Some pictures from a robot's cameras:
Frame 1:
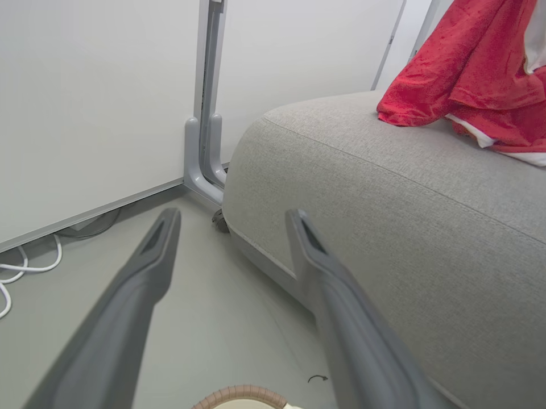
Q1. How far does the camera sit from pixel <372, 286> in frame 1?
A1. 37.6 cm

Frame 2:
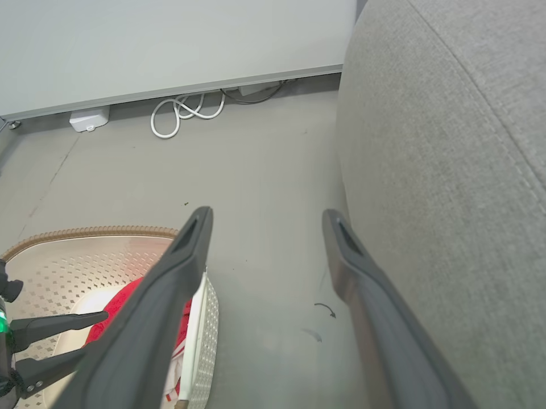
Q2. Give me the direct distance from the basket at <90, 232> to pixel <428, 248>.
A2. 36.9 cm

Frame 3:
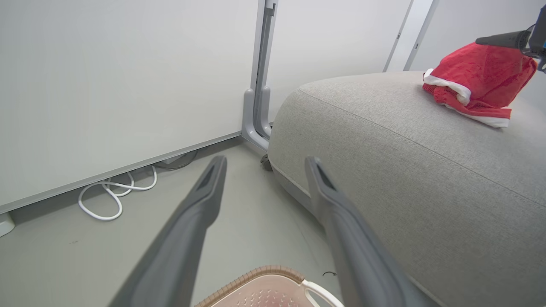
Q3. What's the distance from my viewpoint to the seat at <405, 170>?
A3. 32.7 cm

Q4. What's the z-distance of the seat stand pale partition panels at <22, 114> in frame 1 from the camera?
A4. 37.7 cm

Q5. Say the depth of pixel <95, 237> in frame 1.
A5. 59.5 cm

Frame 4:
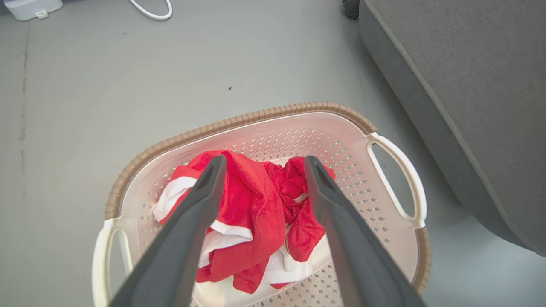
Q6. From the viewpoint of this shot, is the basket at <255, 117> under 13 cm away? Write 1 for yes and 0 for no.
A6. 0

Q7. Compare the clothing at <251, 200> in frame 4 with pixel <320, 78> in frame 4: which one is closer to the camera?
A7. the clothing at <251, 200> in frame 4

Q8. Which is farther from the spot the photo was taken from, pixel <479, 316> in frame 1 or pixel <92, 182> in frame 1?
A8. pixel <92, 182> in frame 1

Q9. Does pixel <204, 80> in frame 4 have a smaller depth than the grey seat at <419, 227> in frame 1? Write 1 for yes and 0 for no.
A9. 0

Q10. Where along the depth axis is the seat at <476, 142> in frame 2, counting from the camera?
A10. 14.1 cm

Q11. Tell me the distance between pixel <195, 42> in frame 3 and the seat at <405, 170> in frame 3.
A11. 54.8 cm

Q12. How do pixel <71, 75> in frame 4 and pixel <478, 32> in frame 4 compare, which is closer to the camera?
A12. pixel <478, 32> in frame 4

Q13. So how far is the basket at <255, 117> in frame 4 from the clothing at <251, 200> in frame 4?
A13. 9.1 cm

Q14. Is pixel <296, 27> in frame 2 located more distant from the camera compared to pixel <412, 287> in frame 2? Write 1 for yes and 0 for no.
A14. 1

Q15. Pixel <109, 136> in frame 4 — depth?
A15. 34.3 cm

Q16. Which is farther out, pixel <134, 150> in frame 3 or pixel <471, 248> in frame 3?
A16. pixel <134, 150> in frame 3

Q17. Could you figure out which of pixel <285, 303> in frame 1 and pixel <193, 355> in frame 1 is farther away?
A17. pixel <285, 303> in frame 1

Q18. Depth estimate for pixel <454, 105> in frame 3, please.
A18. 37.5 cm

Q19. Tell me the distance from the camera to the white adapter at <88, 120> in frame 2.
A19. 72.3 cm

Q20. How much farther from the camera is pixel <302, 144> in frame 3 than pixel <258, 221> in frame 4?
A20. 26.3 cm

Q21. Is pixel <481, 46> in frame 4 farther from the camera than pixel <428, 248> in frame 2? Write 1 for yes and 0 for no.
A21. 1

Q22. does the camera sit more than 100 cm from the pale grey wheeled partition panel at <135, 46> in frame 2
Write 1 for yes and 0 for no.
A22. 0

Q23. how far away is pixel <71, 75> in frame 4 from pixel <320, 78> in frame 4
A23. 48.8 cm

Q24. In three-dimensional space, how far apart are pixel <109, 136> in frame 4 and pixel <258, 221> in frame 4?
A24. 30.6 cm

